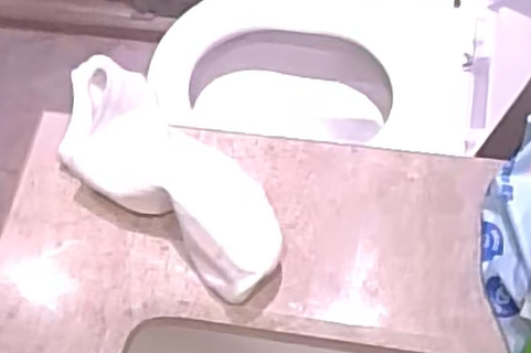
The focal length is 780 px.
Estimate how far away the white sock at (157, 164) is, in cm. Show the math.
Endpoints: (71, 78), (279, 267)
True size ≈ 18.6 cm
Size in pixels = √((279 − 71)² + (267 − 78)²) = 281 px
Distance from the camera = focal length × true size ÷ size in pixels = 780 × 18.6 ÷ 281 = 51.6 cm
